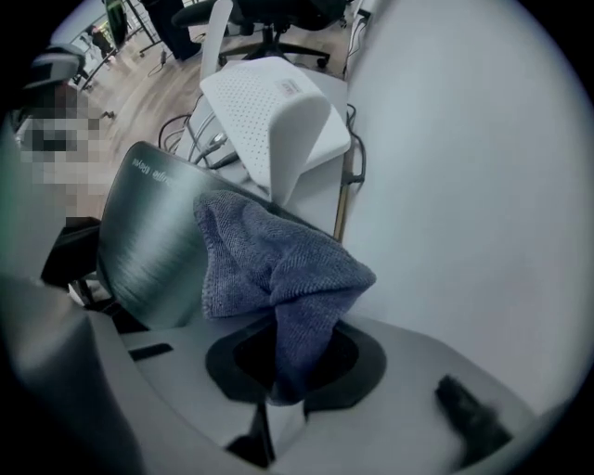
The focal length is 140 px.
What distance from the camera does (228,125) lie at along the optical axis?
0.341 feet

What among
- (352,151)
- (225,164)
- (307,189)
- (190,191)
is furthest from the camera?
(352,151)

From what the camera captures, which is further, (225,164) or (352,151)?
(352,151)

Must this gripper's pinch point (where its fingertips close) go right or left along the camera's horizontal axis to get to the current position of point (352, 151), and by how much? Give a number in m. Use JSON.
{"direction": "right", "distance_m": 0.096}

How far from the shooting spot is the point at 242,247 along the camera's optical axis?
100mm

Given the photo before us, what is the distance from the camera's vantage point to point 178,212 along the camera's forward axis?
0.090 metres

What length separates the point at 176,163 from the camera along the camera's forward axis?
0.086m

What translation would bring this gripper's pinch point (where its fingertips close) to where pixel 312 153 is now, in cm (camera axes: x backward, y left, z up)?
(-1.1, -1.8, 12.9)

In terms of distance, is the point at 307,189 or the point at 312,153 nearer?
the point at 312,153

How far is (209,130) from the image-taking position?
0.421 ft

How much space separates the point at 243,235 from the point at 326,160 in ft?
0.365

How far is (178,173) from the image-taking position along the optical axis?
0.286 feet

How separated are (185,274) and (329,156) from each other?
0.174 metres

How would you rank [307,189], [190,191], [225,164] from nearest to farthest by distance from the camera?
1. [190,191]
2. [225,164]
3. [307,189]

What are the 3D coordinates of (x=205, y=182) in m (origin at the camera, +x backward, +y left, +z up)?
(-0.092, 0.073, 0.042)

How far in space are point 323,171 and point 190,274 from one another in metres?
0.172

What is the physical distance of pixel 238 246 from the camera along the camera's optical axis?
0.331 ft

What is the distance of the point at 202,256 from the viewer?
10.0 centimetres

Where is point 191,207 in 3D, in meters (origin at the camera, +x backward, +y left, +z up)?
(-0.092, 0.084, 0.023)

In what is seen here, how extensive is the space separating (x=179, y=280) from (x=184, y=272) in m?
0.010

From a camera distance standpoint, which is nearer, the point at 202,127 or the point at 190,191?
the point at 190,191

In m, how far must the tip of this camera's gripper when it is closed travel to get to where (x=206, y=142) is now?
0.195

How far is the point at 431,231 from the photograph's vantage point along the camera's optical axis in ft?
0.247

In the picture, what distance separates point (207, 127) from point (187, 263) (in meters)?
0.162

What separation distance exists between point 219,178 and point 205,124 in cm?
11.8

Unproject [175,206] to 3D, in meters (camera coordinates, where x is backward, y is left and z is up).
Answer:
(-0.089, 0.100, 0.024)
